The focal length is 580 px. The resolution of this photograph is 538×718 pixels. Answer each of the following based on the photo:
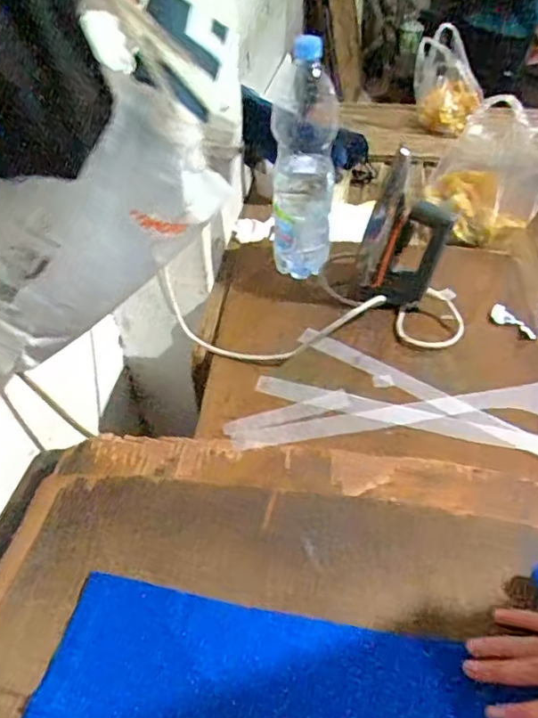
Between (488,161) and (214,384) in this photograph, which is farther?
(488,161)

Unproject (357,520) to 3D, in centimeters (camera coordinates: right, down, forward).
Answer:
(9.5, 17.2, 63.0)

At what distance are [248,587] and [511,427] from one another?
36.9cm

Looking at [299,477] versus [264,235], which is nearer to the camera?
[299,477]

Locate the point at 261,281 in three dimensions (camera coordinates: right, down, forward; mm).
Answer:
(-12, -122, 906)

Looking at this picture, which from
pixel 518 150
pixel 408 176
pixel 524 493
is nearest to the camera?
pixel 524 493

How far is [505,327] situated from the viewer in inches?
32.86

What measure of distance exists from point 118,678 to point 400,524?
0.312 metres

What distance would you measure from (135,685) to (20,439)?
1.111ft

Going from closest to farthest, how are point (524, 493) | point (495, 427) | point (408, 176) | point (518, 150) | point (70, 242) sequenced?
1. point (70, 242)
2. point (524, 493)
3. point (495, 427)
4. point (518, 150)
5. point (408, 176)

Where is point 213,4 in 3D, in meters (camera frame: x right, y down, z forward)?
(-0.094, -0.600, 0.964)

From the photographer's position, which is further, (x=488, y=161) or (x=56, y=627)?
(x=488, y=161)

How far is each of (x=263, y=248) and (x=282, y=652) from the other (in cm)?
63.8

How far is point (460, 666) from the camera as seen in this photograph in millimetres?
521

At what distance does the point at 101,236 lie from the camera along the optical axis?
1.454 feet

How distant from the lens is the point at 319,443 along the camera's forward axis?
69.8 centimetres

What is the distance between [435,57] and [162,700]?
1214 millimetres

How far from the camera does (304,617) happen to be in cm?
55.9

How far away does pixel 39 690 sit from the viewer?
0.536 m

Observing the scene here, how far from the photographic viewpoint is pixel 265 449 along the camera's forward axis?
0.696 meters

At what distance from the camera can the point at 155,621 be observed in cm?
57.1

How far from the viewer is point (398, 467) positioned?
0.673 metres

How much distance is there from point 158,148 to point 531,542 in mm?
527
